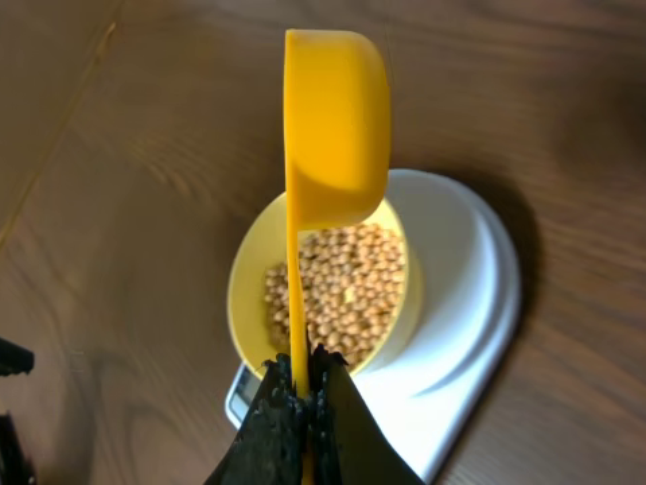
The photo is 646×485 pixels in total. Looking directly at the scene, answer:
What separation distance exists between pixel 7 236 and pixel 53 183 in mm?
166

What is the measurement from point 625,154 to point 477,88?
0.105 meters

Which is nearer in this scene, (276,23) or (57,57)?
(276,23)

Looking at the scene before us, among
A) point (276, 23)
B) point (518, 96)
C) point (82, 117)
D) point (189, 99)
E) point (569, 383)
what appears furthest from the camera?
point (82, 117)

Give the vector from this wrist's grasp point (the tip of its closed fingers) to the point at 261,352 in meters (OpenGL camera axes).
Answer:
(-0.028, -0.027, -0.147)

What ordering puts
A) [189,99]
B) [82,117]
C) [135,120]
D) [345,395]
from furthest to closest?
[82,117]
[135,120]
[189,99]
[345,395]

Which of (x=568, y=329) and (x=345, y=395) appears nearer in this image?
(x=345, y=395)

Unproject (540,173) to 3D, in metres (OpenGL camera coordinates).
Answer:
(0.129, 0.041, -0.268)

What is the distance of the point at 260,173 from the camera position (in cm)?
41.5

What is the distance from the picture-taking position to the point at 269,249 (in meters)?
0.270

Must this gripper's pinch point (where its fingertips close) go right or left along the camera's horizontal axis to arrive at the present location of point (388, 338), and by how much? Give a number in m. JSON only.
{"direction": "right", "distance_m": 0.036}

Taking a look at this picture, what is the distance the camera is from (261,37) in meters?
0.493

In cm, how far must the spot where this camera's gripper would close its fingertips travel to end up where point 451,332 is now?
15.4

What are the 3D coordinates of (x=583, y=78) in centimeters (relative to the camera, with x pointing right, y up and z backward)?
(15.6, 9.9, -27.2)

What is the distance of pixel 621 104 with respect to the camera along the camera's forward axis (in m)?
0.255

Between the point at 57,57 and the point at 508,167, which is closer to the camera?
the point at 508,167

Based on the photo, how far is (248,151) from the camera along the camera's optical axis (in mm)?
437

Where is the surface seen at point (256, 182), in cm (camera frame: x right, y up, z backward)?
(-6.4, 5.7, -41.5)

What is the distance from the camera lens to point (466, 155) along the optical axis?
29.9cm

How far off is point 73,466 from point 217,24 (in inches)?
21.73

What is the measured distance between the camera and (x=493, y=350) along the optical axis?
23.1cm

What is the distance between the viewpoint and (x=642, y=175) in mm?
238

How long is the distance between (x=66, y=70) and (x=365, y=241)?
2.574ft

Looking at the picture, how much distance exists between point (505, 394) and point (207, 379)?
238 millimetres

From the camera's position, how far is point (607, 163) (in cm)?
24.9

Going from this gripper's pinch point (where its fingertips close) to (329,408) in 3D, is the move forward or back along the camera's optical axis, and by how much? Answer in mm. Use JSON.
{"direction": "back", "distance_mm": 24}

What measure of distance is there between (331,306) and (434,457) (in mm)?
97
